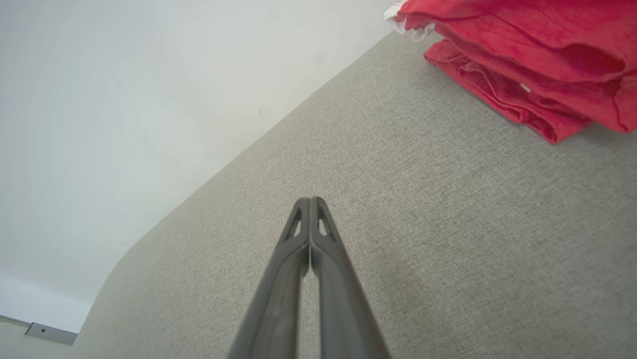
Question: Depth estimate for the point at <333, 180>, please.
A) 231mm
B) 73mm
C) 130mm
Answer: A

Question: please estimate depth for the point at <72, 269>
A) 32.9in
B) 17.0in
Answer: A

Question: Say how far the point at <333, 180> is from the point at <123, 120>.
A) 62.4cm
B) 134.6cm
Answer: A

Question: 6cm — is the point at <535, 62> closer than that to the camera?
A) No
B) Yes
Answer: A

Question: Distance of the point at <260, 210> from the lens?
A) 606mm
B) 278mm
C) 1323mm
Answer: B

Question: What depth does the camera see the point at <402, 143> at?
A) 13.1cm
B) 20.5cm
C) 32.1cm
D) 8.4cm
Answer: B

